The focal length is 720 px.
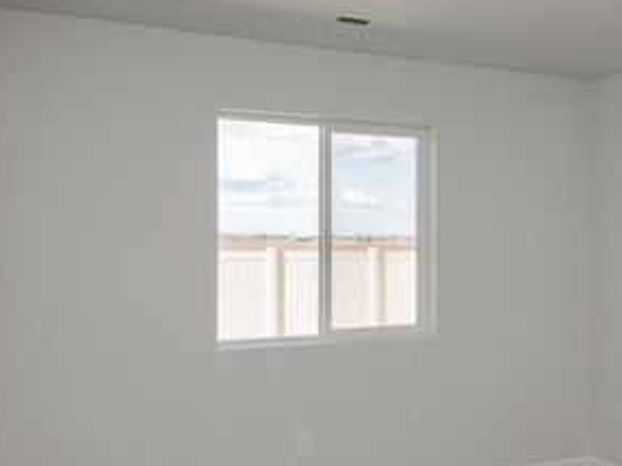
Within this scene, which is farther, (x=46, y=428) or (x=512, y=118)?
(x=512, y=118)

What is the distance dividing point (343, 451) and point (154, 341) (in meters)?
1.17

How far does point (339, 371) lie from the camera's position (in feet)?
13.0

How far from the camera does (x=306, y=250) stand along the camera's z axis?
4060mm

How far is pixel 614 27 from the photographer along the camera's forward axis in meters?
3.28

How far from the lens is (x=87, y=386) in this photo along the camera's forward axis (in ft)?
11.8

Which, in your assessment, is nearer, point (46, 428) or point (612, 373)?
point (46, 428)

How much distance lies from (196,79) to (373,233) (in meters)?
1.27

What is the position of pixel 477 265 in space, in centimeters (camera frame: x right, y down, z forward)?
(101, 20, 422)

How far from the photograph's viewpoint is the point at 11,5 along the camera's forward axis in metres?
3.45

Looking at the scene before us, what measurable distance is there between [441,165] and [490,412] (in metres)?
1.52

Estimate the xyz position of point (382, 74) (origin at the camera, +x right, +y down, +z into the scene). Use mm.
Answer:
(413, -888, 4030)

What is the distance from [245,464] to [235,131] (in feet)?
5.68

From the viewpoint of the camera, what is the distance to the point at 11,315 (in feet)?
11.5

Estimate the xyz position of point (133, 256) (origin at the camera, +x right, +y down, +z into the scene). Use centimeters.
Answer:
(-83, 12, 366)

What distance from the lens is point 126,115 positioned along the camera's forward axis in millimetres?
3655

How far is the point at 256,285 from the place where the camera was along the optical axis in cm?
396

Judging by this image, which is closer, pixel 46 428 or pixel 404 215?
pixel 46 428

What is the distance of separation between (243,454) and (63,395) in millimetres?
898

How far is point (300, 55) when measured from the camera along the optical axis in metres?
3.89

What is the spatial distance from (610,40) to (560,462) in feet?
8.51
